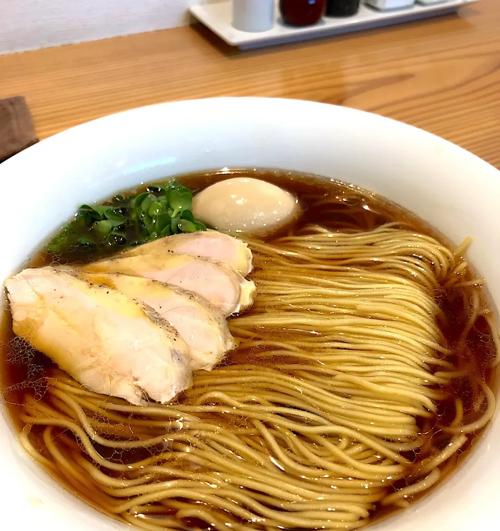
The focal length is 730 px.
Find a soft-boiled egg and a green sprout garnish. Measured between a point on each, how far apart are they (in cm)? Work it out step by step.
Soft-boiled egg: pixel (244, 206), depth ≈ 34.4 cm
Green sprout garnish: pixel (129, 220), depth ≈ 34.0 cm
Gap across the image ≈ 5.4 cm
Depth gap = 34.4 − 34.0 = 0.4 cm
Straight-line distance = √(gap across the image² + depth gap²) = √(5.4² + 0.4²) = 5.4 cm
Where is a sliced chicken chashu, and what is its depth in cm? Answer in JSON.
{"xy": [99, 335], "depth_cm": 27.6}
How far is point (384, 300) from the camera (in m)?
0.31
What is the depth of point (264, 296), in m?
0.32
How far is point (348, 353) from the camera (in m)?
0.29
